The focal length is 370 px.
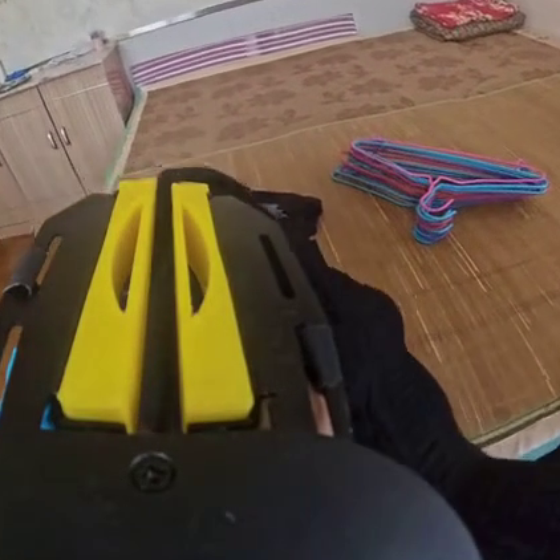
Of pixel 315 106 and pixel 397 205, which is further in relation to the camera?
pixel 315 106

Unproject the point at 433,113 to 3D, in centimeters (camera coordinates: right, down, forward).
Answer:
(50.6, -47.7, 107.8)

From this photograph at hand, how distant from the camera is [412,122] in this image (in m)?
1.055

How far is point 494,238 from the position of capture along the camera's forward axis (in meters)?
0.702

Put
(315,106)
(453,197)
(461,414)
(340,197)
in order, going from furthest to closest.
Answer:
(315,106) > (340,197) > (453,197) > (461,414)

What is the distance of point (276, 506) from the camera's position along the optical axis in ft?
0.177

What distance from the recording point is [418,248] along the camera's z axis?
719mm

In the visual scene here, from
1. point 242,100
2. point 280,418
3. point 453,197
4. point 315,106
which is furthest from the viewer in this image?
point 242,100

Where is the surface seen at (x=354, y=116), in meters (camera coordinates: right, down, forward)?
(0.263, -0.506, 1.143)

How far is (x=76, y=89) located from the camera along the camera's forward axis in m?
1.307

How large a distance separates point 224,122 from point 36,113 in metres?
0.931

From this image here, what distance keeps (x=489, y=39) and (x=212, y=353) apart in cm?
206.2

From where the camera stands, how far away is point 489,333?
1.881 feet

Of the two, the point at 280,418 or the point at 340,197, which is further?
the point at 340,197

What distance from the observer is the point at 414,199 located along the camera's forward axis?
0.781 m

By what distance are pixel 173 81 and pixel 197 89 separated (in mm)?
229

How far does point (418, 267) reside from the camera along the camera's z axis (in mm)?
690

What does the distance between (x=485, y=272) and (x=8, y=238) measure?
7.517 feet

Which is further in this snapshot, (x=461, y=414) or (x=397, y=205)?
(x=397, y=205)

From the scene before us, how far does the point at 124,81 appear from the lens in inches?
62.14

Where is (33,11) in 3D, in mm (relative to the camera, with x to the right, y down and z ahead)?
(-1211, -1343, 1269)

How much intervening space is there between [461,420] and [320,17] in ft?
6.169

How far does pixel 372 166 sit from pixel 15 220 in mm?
1937
